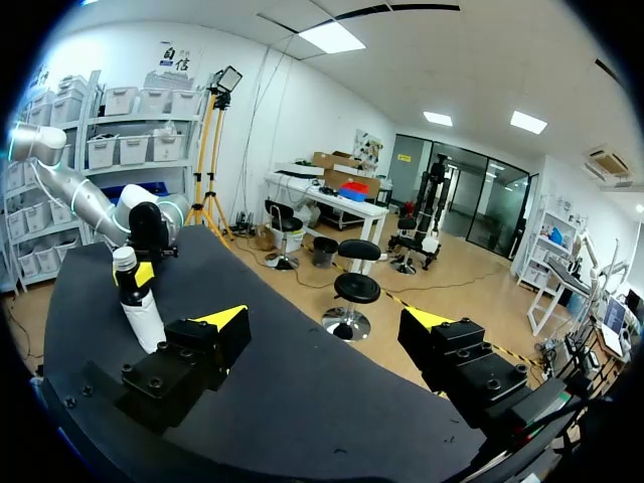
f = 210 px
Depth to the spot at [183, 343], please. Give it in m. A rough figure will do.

Depth: 0.06 m.

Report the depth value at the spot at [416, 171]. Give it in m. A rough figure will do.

I'd estimate 4.61 m.

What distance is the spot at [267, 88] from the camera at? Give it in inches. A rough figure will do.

Roughly 79 in.

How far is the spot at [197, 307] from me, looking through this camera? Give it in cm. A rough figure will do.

About 40 cm.

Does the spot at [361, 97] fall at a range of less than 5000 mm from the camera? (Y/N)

Y

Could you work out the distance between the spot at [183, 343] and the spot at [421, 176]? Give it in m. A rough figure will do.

That's roughly 5.30 m.

